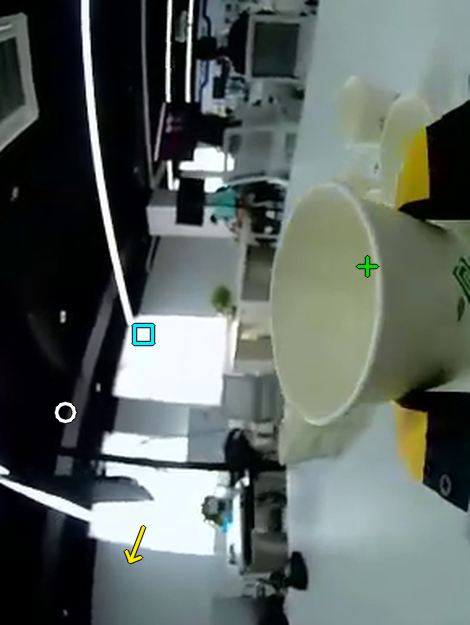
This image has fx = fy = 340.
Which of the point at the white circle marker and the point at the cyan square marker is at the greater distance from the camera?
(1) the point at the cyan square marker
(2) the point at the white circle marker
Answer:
1
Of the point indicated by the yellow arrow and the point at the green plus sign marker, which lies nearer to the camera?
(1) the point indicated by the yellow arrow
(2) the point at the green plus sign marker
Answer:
2
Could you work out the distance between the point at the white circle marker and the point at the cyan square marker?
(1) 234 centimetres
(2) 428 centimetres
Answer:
1
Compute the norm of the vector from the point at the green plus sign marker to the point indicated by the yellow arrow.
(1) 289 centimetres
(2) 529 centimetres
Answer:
2
